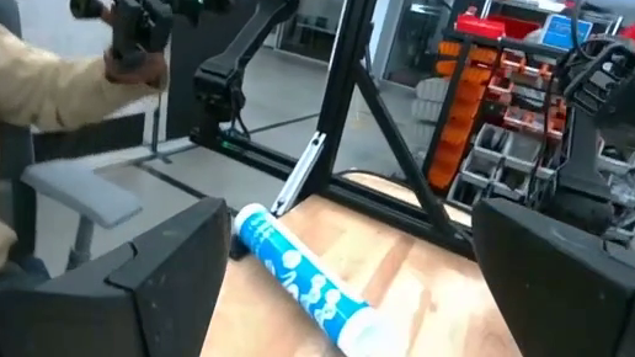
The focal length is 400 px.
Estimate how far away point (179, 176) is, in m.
2.380
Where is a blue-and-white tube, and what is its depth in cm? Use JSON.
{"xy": [350, 321], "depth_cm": 36.1}
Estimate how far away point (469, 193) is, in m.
2.163
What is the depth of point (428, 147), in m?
2.484
